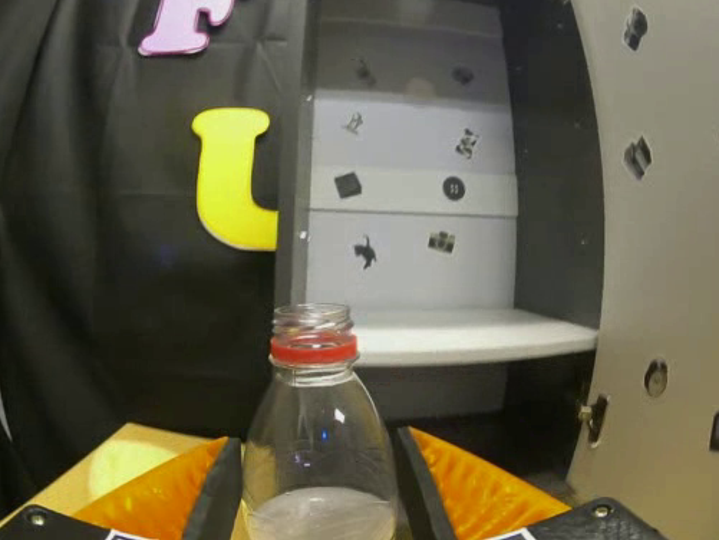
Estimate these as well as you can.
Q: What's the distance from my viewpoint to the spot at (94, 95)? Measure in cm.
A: 85.8
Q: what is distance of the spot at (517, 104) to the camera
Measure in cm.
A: 70.6
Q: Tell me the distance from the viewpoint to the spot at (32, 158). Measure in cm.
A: 84.0
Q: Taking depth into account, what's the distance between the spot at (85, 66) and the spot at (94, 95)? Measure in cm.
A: 12.2
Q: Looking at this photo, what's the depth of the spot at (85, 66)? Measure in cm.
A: 87.0
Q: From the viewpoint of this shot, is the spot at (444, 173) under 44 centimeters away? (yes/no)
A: No.
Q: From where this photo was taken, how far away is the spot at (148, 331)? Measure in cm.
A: 86.7
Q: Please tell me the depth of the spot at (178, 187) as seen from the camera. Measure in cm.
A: 84.9
